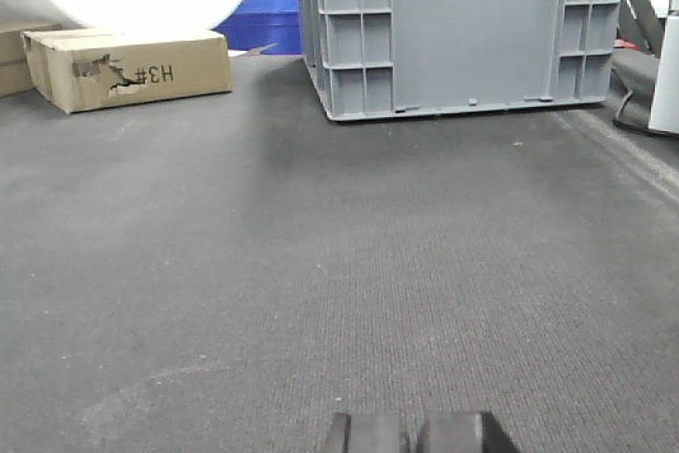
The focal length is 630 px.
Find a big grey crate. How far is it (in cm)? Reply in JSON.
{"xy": [383, 57], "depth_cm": 78.1}
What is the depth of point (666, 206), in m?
0.55
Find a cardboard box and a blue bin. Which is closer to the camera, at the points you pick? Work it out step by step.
Cardboard box: pixel (83, 69), depth ≈ 87.5 cm
Blue bin: pixel (261, 22), depth ≈ 145.6 cm
Depths: 87.5 < 145.6
Answer: cardboard box
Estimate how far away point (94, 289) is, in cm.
44.1
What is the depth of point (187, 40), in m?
0.94
